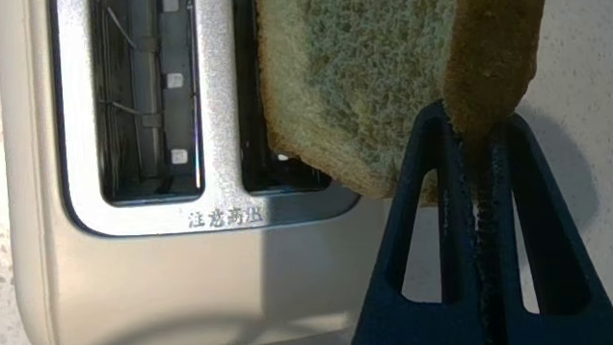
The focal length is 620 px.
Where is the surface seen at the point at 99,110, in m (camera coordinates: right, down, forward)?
(-0.064, -0.020, 0.207)

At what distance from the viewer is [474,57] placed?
0.098 metres

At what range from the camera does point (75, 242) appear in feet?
0.673

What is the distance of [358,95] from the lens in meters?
0.148

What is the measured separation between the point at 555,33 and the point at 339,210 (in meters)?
0.283

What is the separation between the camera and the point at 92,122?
206 mm

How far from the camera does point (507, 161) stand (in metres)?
0.104

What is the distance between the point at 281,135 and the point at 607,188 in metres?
0.328

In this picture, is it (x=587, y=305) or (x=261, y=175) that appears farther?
(x=261, y=175)

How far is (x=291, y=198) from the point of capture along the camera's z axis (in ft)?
0.705

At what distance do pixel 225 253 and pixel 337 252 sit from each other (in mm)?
38

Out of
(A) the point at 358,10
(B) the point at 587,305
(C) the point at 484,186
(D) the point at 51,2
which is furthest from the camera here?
(D) the point at 51,2

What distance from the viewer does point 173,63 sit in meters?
0.213

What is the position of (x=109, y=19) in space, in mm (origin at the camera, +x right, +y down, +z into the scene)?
(-61, -49, 207)

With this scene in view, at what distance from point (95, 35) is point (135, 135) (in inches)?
1.32

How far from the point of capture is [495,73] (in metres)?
0.099

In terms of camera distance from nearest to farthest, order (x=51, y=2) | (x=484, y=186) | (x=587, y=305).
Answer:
(x=587, y=305) → (x=484, y=186) → (x=51, y=2)

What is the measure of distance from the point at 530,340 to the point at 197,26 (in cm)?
16.5

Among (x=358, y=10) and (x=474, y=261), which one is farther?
(x=358, y=10)

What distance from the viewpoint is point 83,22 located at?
0.204m

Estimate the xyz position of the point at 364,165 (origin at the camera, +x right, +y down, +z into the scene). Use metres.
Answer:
(0.015, -0.002, 0.154)

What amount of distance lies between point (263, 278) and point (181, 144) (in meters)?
0.052

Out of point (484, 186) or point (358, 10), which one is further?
point (358, 10)
